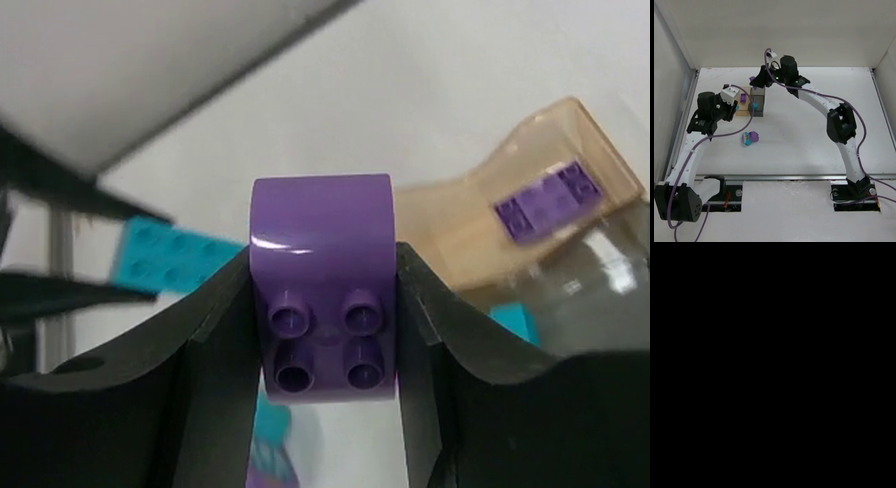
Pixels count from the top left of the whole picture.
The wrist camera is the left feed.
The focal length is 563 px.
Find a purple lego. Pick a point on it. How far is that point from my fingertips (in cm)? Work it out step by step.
Where the fingertips would meet: at (330, 255), depth ≈ 14.9 cm
Purple lego: at (321, 229), depth ≈ 11.9 cm
Forward = object depth − fingertip depth = 11.9 − 14.9 = -3.0 cm
Right of the fingertips ≈ -0.1 cm
Down from the fingertips ≈ -0.9 cm
Total distance = √(forward² + right² + down²) = √((-3.0)² + (-0.1)² + (-0.9)²) = 3.1 cm
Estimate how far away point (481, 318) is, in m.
0.093
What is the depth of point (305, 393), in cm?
13.1
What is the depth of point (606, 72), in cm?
40.7
